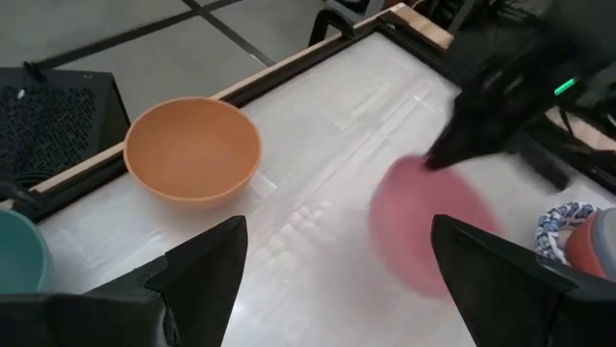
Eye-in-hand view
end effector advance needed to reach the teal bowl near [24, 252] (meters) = 0.16
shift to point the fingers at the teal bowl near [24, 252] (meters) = left: 0.29, down: 0.12
